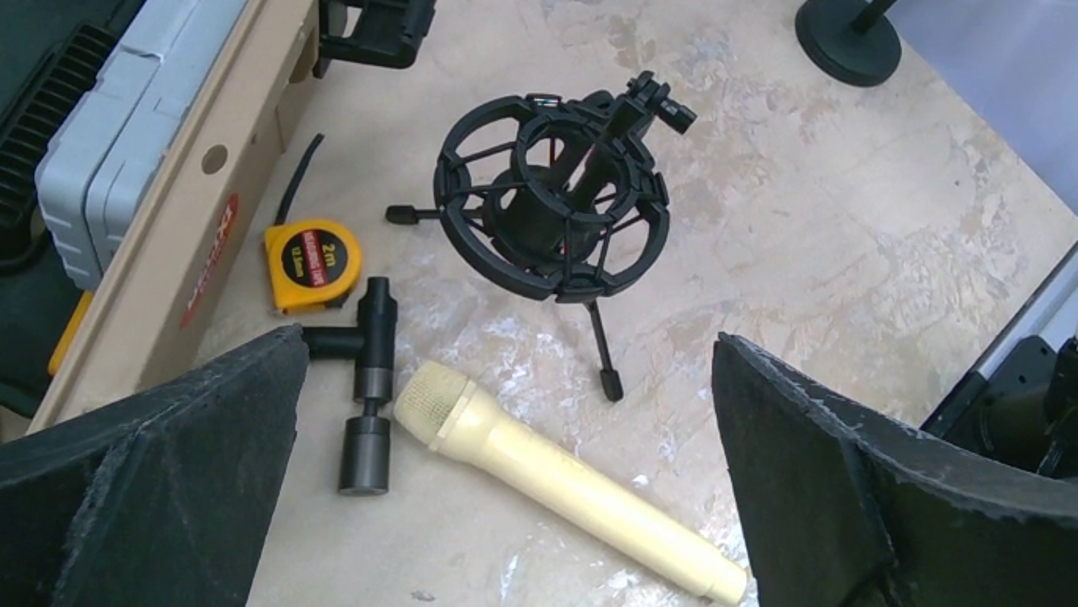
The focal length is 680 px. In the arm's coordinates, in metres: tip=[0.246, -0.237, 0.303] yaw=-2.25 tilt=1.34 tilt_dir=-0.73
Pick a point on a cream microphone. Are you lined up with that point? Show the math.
Cream microphone: at (561, 481)
Going straight down, the gripper lands at: (421, 503)
Offset right in the picture ≈ 0.076 m
Offset up in the picture ≈ 0.010 m
Picture right, in the arm's axes = (cos(yaw), sin(yaw)) = (cos(-2.25), sin(-2.25)) = (-0.628, -0.778)
Picture up, in the arm's axes = (-sin(yaw), cos(yaw)) = (0.778, -0.628)
Move = offset right × picture right + offset up × picture up = 0.076 × (-0.628, -0.778) + 0.010 × (0.778, -0.628) = (-0.040, -0.065) m
Target = tip + move = (0.246, -0.237) + (-0.040, -0.065) = (0.206, -0.302) m
Distance to move = √((-0.040)² + (-0.065)²) = 0.076 m
Lined up (within 0.02 m)? 0.076 ≥ 0.02, so no
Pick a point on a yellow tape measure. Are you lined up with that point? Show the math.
Yellow tape measure: at (311, 263)
Going straight down, the gripper lands at: (421, 503)
Offset right in the picture ≈ -0.082 m
Offset up in the picture ≈ 0.135 m
Picture right, in the arm's axes = (cos(yaw), sin(yaw)) = (cos(-2.25), sin(-2.25)) = (-0.628, -0.778)
Picture up, in the arm's axes = (-sin(yaw), cos(yaw)) = (0.778, -0.628)
Move = offset right × picture right + offset up × picture up = -0.082 × (-0.628, -0.778) + 0.135 × (0.778, -0.628) = (0.157, -0.021) m
Target = tip + move = (0.246, -0.237) + (0.157, -0.021) = (0.403, -0.258) m
Distance to move = √(0.157² + (-0.021)²) = 0.158 m
Lined up (within 0.02 m)? 0.158 ≥ 0.02, so no
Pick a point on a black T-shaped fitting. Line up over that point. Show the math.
Black T-shaped fitting: at (370, 387)
Going straight down, the gripper lands at: (421, 503)
Offset right in the picture ≈ -0.037 m
Offset up in the picture ≈ 0.060 m
Picture right, in the arm's axes = (cos(yaw), sin(yaw)) = (cos(-2.25), sin(-2.25)) = (-0.628, -0.778)
Picture up, in the arm's axes = (-sin(yaw), cos(yaw)) = (0.778, -0.628)
Move = offset right × picture right + offset up × picture up = -0.037 × (-0.628, -0.778) + 0.060 × (0.778, -0.628) = (0.070, -0.009) m
Target = tip + move = (0.246, -0.237) + (0.070, -0.009) = (0.316, -0.246) m
Distance to move = √(0.070² + (-0.009)²) = 0.071 m
Lined up before moving (within 0.02 m)? 0.071 ≥ 0.02, so no
